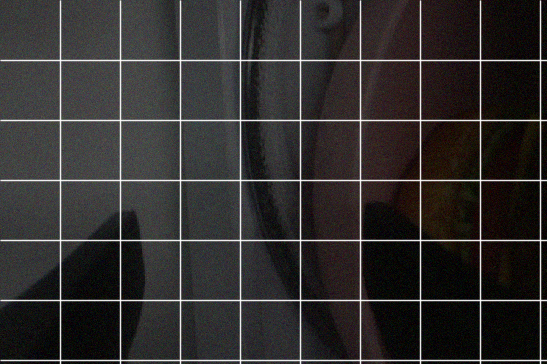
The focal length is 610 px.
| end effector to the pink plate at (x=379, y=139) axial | 9.6 centimeters. |
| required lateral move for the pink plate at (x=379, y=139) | Right. |
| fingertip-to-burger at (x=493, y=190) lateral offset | Right by 7.1 centimeters. |
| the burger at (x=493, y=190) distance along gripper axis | 6.8 centimeters. |
